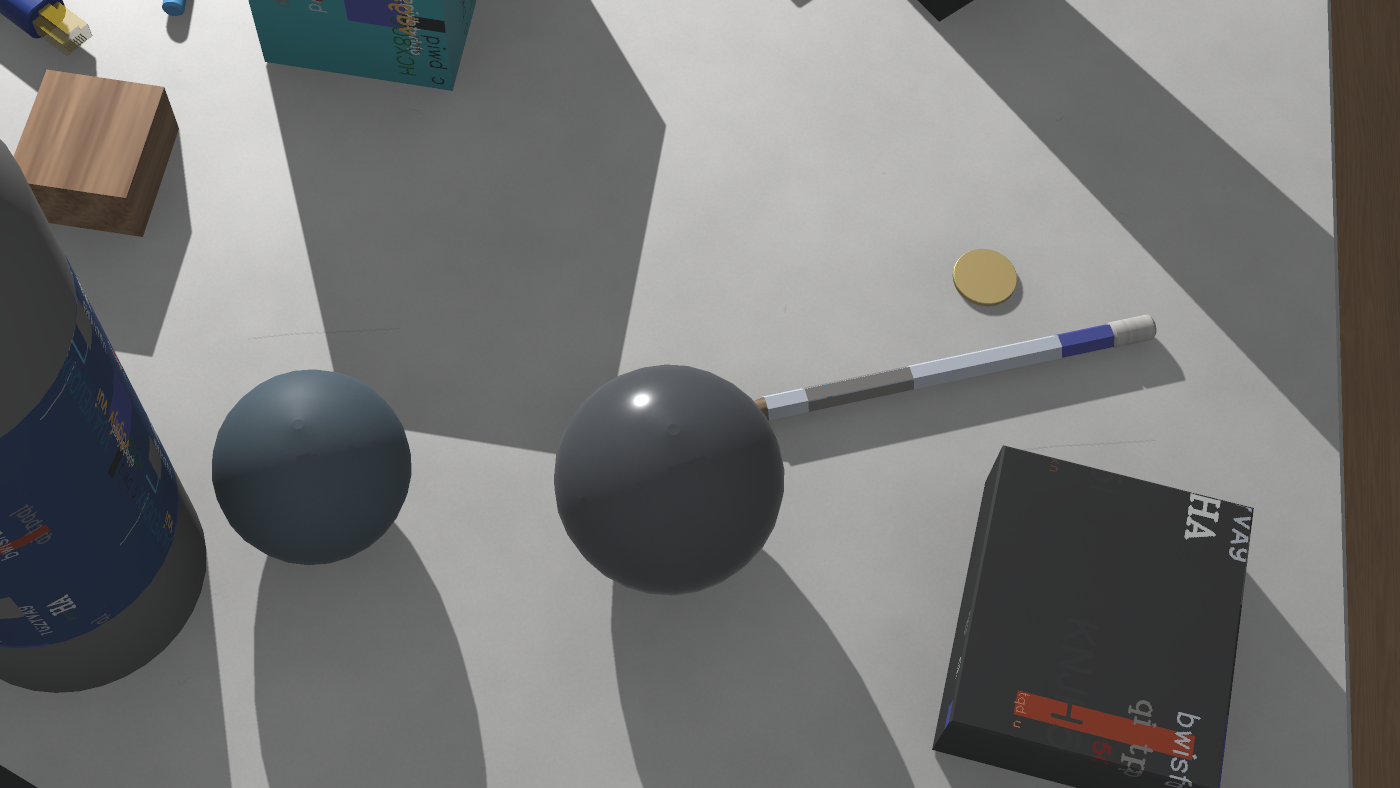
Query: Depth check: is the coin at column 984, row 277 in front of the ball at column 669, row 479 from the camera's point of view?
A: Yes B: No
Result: B
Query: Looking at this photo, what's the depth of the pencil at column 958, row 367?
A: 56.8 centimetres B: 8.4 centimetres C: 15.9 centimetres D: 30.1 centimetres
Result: A
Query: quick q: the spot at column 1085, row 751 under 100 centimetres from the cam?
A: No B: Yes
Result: B
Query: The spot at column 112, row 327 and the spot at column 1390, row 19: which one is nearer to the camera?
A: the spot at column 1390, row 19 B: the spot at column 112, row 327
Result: B
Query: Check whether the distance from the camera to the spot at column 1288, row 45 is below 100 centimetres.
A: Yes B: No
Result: A
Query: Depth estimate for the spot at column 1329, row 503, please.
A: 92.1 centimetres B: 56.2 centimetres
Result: B
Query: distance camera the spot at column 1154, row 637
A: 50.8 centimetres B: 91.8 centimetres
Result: A
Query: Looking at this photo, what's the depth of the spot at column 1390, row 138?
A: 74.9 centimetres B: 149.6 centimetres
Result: B
